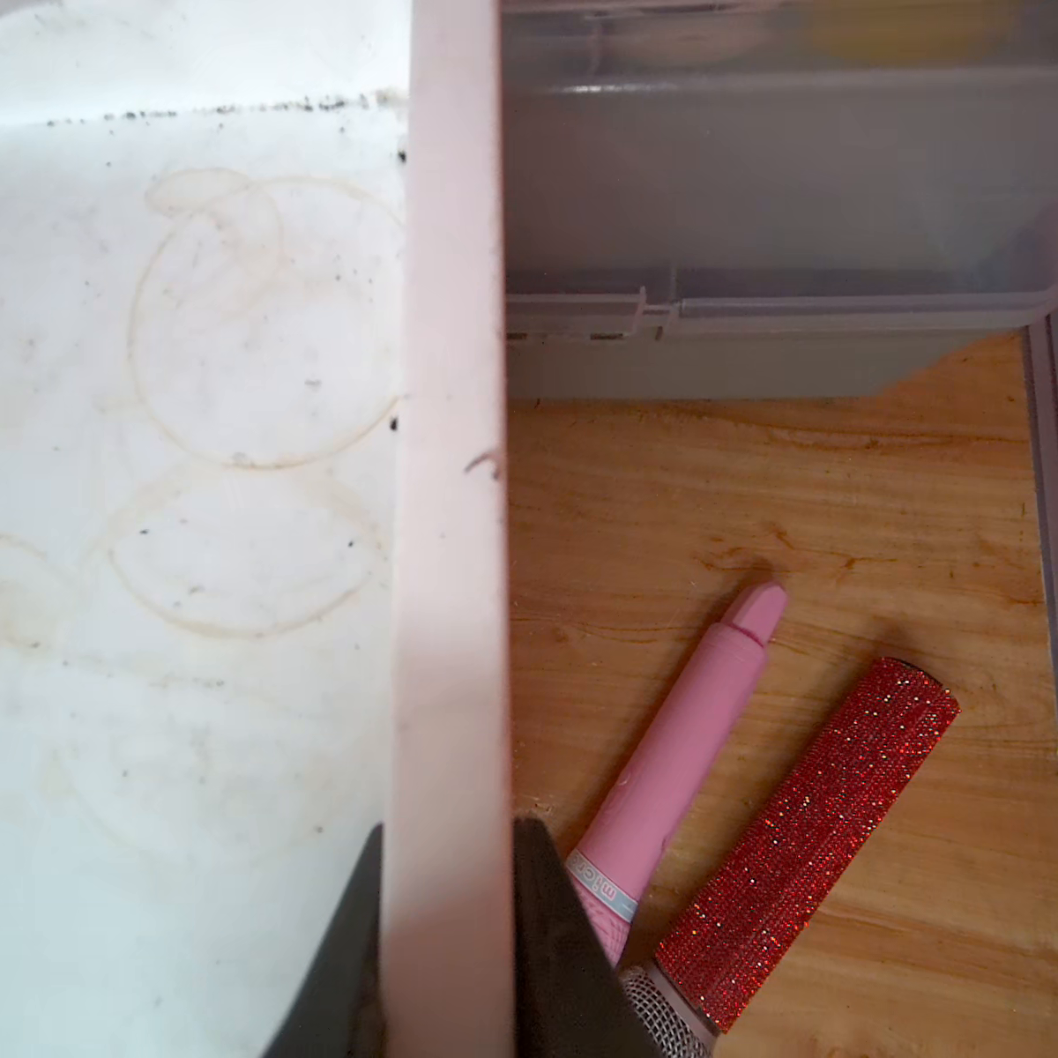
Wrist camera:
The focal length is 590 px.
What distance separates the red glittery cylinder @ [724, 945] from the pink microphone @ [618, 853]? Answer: Going straight from the red glittery cylinder @ [724, 945] to the pink microphone @ [618, 853] covers 2.2 in.
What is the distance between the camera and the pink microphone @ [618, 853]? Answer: Along the camera's viewing axis, the pink microphone @ [618, 853] is 11.2 in out.
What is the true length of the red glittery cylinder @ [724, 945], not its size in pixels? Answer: The length of the red glittery cylinder @ [724, 945] is about 7.2 in.
